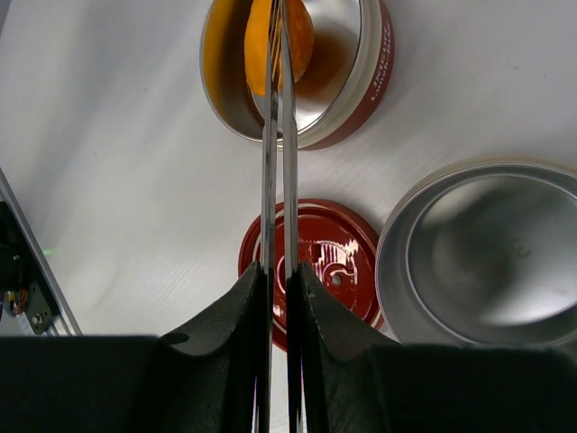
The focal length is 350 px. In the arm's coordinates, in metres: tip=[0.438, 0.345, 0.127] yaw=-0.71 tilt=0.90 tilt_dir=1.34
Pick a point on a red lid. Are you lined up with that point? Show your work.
Red lid: pixel (338, 262)
Spot straight below the gripper: (354, 238)
Error right in the image ≈ -0.011 m
Error up in the image ≈ -0.018 m
Image right, in the arm's axes = (cos(yaw), sin(yaw)) = (cos(-0.71), sin(-0.71)) = (0.758, -0.652)
Image up, in the arm's axes = (-sin(yaw), cos(yaw)) = (0.652, 0.758)
Move = error right * image right + error up * image up = -0.011 * (0.758, -0.652) + (-0.018) * (0.652, 0.758) = (-0.020, -0.006) m
Goal = tip + move = (0.438, 0.345) + (-0.020, -0.006) = (0.418, 0.339) m
Length of the move = sqrt((-0.020)^2 + (-0.006)^2) = 0.021 m
Lined up (within 0.02 m)? 0.021 >= 0.02, so no
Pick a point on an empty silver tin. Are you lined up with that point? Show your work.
Empty silver tin: pixel (487, 253)
Spot straight below the gripper: (354, 238)
Error right in the image ≈ 0.078 m
Error up in the image ≈ -0.002 m
Image right, in the arm's axes = (cos(yaw), sin(yaw)) = (cos(-0.71), sin(-0.71)) = (0.758, -0.652)
Image up, in the arm's axes = (-sin(yaw), cos(yaw)) = (0.652, 0.758)
Move = error right * image right + error up * image up = 0.078 * (0.758, -0.652) + (-0.002) * (0.652, 0.758) = (0.058, -0.052) m
Goal = tip + move = (0.438, 0.345) + (0.058, -0.052) = (0.496, 0.293) m
Length of the move = sqrt(0.058^2 + (-0.052)^2) = 0.078 m
Lined up (within 0.02 m)? 0.078 >= 0.02, so no
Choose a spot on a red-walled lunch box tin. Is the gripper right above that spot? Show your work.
Red-walled lunch box tin: pixel (368, 86)
Spot straight below the gripper: (354, 238)
Error right in the image ≈ 0.017 m
Error up in the image ≈ 0.087 m
Image right, in the arm's axes = (cos(yaw), sin(yaw)) = (cos(-0.71), sin(-0.71)) = (0.758, -0.652)
Image up, in the arm's axes = (-sin(yaw), cos(yaw)) = (0.652, 0.758)
Move = error right * image right + error up * image up = 0.017 * (0.758, -0.652) + 0.087 * (0.652, 0.758) = (0.070, 0.055) m
Goal = tip + move = (0.438, 0.345) + (0.070, 0.055) = (0.508, 0.400) m
Length of the move = sqrt(0.070^2 + 0.055^2) = 0.089 m
Lined up (within 0.02 m)? 0.089 >= 0.02, so no
